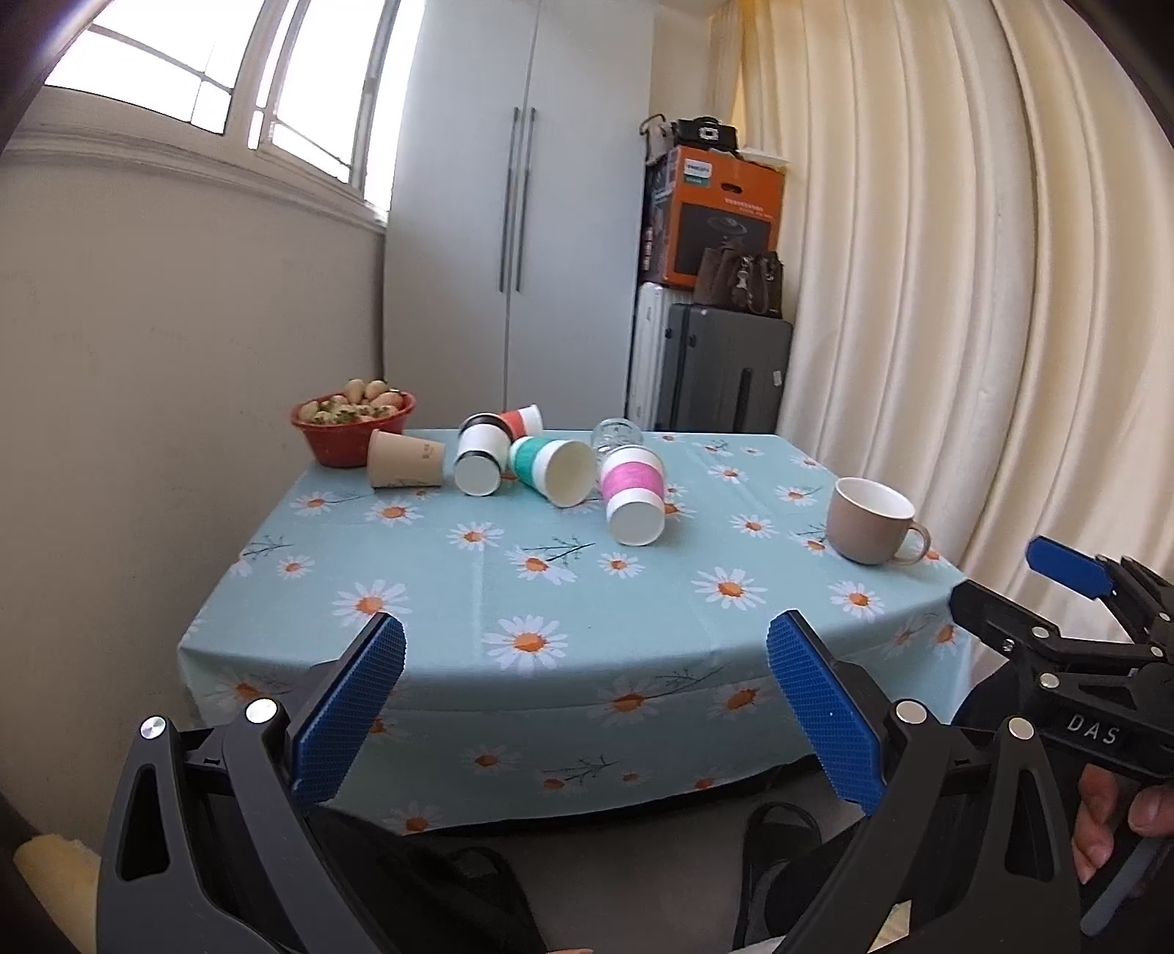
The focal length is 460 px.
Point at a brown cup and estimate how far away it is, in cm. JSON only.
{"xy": [397, 459], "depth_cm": 48.5}
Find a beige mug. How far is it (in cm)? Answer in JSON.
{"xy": [870, 518], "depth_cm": 39.6}
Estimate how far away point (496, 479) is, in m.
0.51
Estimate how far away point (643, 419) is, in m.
1.81
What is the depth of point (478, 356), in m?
1.74
